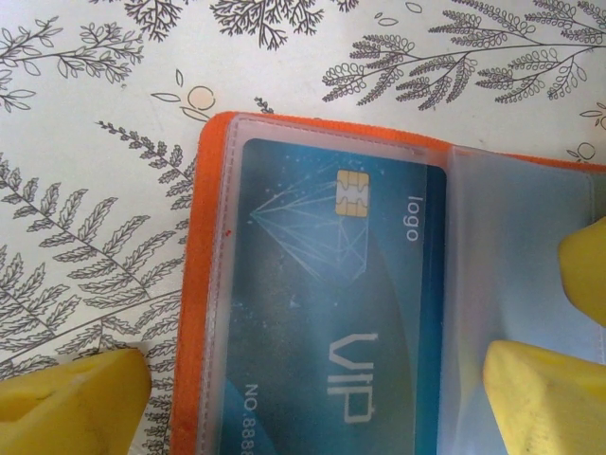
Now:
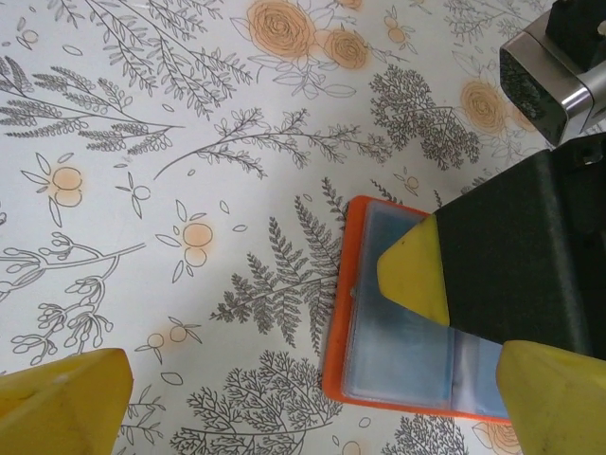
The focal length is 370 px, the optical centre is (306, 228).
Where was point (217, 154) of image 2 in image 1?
out of view
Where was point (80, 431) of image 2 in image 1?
on the gripper
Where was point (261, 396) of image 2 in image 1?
out of view
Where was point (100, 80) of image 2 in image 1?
out of view
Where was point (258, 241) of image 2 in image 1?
out of view
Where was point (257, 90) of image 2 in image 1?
out of view
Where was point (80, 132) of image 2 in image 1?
out of view
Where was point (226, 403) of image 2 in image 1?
out of view
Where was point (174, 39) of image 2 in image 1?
out of view
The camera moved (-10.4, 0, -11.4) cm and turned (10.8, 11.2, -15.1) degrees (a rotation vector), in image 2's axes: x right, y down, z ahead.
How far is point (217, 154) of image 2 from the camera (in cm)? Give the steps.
Same point in image 1: out of view, so can't triangulate
Depth ~ 17.9 cm
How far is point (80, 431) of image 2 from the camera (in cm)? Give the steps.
Same point in image 1: it moves with the camera, so can't triangulate
Depth ~ 7.6 cm
